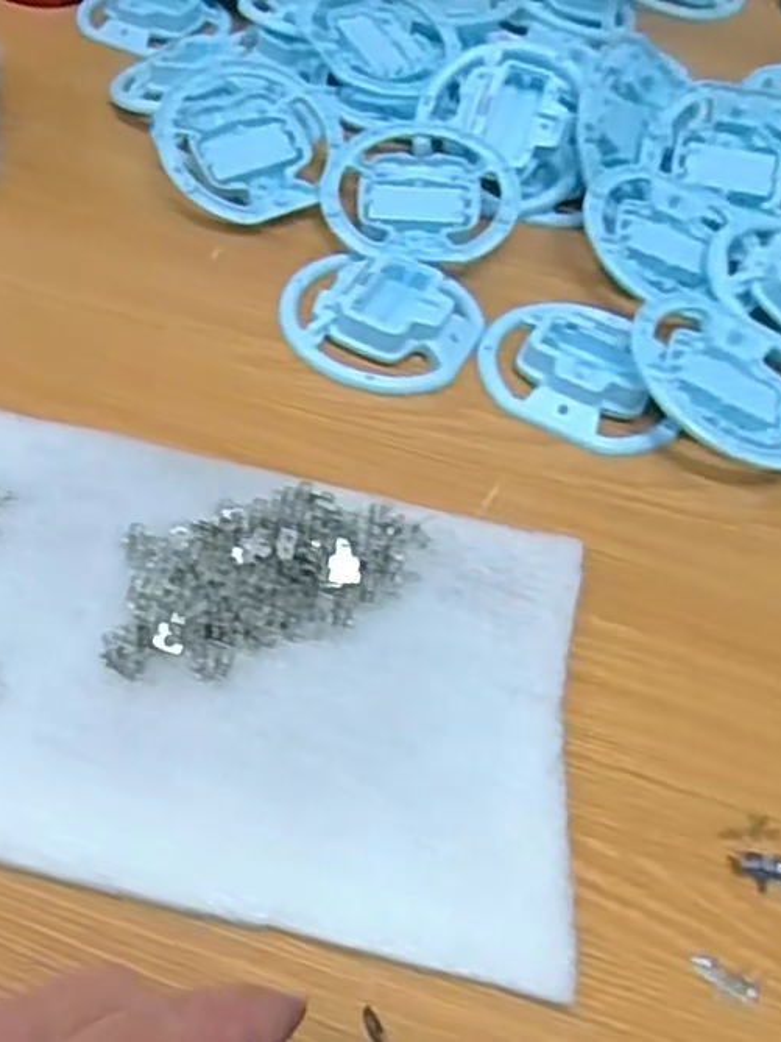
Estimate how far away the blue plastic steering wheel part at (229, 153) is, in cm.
57.6
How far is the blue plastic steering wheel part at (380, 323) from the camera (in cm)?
50.7
